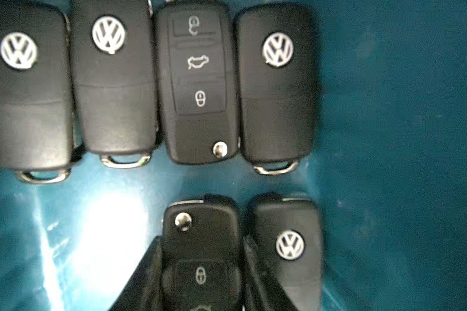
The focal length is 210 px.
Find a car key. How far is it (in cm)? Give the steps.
Position in the image: (200, 230)
Edges: (161, 252), (241, 252)
Size in the image = 241 - 161 = 80 px
Real size ≈ 3.0 cm
Distance from the camera = focal length * real size / size in the image = 210 * 3.0 / 80 = 7.9 cm
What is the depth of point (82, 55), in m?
0.074
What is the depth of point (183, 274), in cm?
7.4
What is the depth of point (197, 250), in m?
0.076
